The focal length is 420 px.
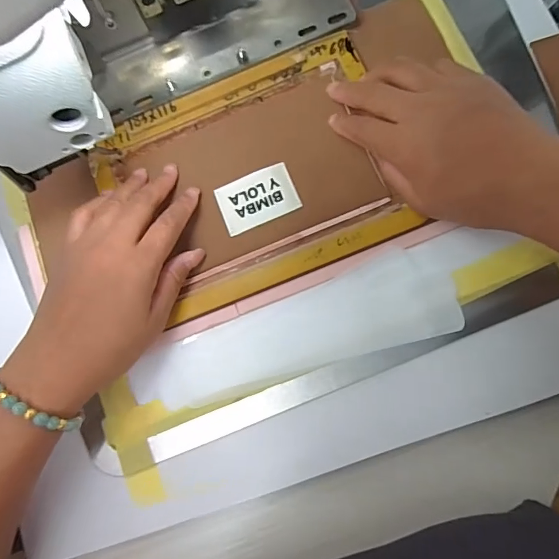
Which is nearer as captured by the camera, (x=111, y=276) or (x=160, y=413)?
(x=111, y=276)

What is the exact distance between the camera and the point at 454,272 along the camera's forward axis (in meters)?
0.295

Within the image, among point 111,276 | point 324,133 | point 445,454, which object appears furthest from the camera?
point 324,133

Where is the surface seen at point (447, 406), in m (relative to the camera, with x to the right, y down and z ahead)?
(0.117, 0.089, 0.288)

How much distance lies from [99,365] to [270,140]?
20.6 centimetres

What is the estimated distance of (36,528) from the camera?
30.3 centimetres

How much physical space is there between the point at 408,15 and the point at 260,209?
0.197m

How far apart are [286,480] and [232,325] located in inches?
4.50

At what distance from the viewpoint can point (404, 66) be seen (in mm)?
271

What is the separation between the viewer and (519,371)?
28.3 cm

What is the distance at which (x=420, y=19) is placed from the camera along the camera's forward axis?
330mm

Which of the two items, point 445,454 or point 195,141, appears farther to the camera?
point 195,141

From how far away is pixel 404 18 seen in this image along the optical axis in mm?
333

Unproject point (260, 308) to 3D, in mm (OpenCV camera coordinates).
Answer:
(-14, 22, 310)

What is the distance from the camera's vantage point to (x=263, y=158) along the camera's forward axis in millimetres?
330

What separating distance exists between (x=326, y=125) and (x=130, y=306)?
19.7 cm

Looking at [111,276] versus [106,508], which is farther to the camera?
[106,508]

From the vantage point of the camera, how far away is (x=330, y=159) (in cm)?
31.6

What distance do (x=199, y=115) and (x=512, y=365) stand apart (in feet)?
0.982

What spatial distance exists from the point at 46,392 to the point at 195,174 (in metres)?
0.186

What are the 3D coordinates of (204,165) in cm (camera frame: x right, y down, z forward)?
(-6.0, -9.1, 33.4)

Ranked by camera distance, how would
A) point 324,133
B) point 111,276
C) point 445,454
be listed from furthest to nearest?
point 324,133 > point 445,454 > point 111,276

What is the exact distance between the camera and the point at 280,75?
332 mm
